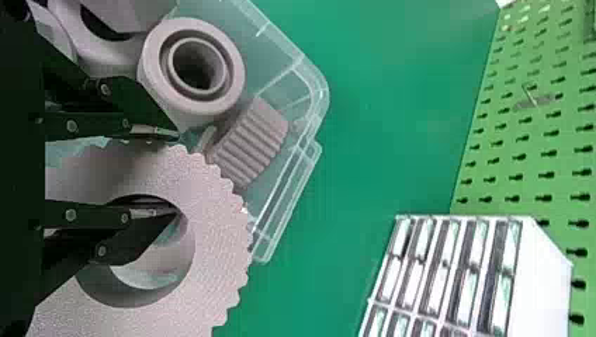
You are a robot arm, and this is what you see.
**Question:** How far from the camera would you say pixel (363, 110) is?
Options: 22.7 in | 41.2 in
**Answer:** 22.7 in

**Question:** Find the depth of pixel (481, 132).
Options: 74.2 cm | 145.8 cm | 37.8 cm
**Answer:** 74.2 cm

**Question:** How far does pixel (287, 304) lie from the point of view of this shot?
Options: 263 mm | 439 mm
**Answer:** 439 mm

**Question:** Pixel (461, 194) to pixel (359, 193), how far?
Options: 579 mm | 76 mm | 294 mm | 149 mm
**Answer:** 294 mm

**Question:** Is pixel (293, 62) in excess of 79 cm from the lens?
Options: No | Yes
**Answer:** No

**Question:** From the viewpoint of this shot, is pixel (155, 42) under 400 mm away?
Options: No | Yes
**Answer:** Yes

